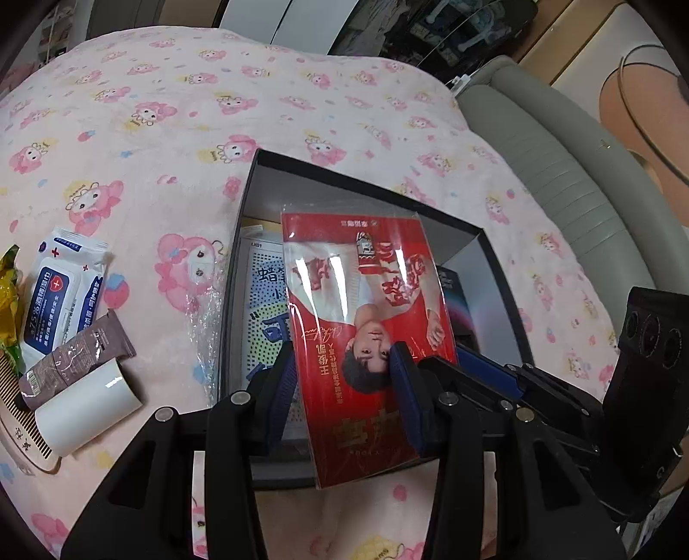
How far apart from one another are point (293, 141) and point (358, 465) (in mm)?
434

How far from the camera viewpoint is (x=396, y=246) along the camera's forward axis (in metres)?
0.146

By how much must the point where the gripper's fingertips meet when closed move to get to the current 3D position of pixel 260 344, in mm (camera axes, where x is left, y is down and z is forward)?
(61, 12, 57)

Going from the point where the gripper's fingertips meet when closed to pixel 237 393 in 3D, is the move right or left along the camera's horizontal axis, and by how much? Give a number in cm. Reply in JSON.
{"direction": "left", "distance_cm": 3.5}

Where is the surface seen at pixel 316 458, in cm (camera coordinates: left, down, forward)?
(1.1, 7.4, 9.3)

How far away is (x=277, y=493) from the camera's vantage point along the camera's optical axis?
0.156 m

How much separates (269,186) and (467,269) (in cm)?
27.5

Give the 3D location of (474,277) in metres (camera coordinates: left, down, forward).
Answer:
(-0.177, -0.006, 0.327)

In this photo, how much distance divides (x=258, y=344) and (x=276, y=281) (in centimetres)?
5.7

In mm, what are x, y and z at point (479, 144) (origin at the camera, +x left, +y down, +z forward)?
(-400, -400, 625)

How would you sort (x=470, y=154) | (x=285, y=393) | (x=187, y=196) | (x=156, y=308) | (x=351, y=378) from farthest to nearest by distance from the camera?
(x=470, y=154) > (x=187, y=196) > (x=156, y=308) > (x=351, y=378) > (x=285, y=393)

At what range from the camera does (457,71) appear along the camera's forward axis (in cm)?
136.0

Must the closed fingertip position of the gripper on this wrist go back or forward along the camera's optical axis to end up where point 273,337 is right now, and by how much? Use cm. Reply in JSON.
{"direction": "forward", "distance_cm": 6.4}

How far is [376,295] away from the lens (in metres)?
0.133

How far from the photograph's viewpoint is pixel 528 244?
1.658ft

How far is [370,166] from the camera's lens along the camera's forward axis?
445 mm

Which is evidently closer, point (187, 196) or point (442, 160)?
point (187, 196)

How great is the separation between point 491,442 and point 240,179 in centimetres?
33.7

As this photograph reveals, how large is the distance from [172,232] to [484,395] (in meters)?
0.284

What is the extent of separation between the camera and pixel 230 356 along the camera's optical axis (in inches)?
6.72

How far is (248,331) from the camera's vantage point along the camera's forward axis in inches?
7.39

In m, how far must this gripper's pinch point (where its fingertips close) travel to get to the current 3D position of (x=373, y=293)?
0.033

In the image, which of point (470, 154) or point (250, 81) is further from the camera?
point (470, 154)

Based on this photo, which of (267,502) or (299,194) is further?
(299,194)

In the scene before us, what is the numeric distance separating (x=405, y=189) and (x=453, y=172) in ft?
0.633

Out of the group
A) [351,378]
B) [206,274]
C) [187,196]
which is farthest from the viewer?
[187,196]

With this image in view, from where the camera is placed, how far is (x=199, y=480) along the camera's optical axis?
135mm
